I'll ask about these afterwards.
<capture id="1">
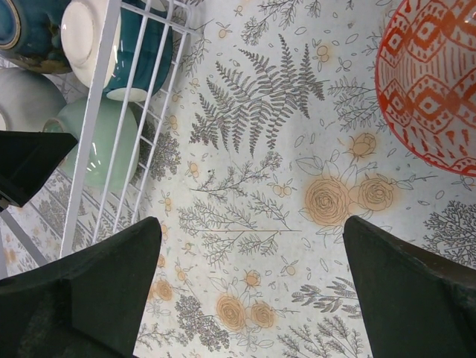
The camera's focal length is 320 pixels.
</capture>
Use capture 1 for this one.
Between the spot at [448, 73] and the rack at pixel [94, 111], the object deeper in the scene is the rack at pixel [94, 111].
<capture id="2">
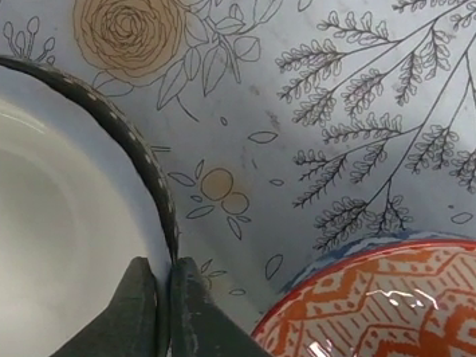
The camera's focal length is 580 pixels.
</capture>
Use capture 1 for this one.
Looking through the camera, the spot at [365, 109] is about twenty-five centimetres away.
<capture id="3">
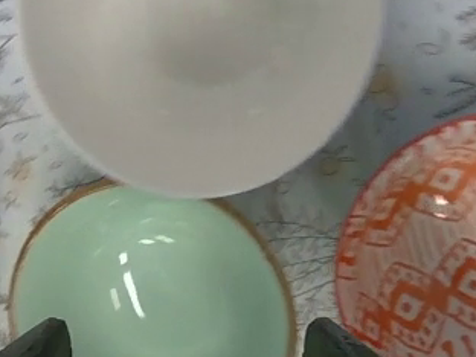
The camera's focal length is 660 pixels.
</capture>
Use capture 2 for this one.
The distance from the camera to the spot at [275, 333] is twenty-one centimetres.
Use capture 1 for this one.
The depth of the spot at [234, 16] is thirty centimetres.
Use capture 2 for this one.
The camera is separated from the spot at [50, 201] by seventeen centimetres.
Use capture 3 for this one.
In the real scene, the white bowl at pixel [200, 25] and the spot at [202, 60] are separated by one centimetre, point to point.
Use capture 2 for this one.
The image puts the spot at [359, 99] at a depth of twenty centimetres.
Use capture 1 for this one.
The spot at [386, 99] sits nineteen centimetres from the camera.
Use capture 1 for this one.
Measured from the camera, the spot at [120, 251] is eleven centimetres away.
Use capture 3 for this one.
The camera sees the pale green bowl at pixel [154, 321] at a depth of thirty centimetres.
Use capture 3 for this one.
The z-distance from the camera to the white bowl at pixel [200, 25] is twenty-one centimetres.
